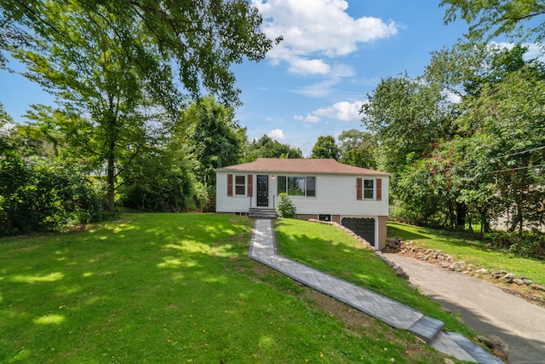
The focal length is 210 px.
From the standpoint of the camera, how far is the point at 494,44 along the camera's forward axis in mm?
13500

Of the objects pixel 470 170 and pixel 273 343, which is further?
pixel 470 170

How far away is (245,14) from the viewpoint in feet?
19.9

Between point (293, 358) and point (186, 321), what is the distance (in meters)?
1.52

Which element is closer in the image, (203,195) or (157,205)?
(157,205)

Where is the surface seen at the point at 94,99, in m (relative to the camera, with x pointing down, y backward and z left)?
(-3.47, -8.99, 7.46)

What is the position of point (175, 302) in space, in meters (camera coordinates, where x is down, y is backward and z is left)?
(1.93, -3.44, 1.55)

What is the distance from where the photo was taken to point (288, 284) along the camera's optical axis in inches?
178

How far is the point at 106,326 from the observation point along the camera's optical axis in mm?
2764

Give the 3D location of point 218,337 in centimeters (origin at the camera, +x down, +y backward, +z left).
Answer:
(199, -274, 69)

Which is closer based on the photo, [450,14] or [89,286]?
[89,286]

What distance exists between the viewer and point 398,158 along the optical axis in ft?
55.3

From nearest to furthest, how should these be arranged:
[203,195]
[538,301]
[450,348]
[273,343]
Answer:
[273,343] → [450,348] → [538,301] → [203,195]

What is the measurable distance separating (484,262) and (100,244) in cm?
1446

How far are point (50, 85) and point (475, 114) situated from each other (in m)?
20.3

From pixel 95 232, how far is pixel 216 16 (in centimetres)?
793

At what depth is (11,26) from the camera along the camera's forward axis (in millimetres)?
5875

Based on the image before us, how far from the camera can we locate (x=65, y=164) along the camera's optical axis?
25.2 ft

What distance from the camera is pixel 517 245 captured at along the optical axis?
10.3 meters

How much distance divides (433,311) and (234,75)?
28.1 feet

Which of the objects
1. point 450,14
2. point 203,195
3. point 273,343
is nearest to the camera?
point 273,343

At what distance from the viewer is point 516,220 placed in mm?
10625

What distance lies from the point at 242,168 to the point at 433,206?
15235mm
